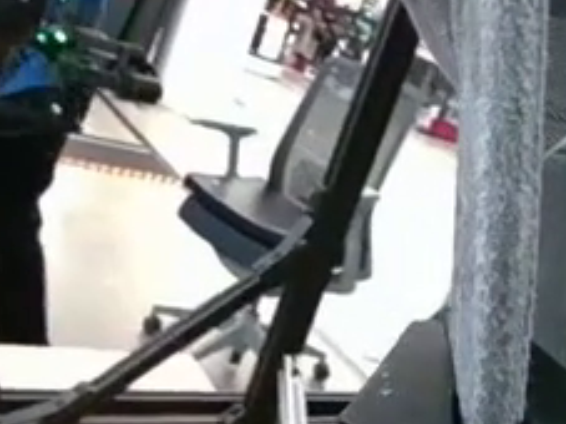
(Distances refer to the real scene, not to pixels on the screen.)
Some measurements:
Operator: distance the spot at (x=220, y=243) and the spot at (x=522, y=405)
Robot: 108.4 inches.
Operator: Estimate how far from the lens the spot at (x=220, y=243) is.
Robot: 110.9 inches.
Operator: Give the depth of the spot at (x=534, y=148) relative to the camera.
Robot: 2.9 inches.
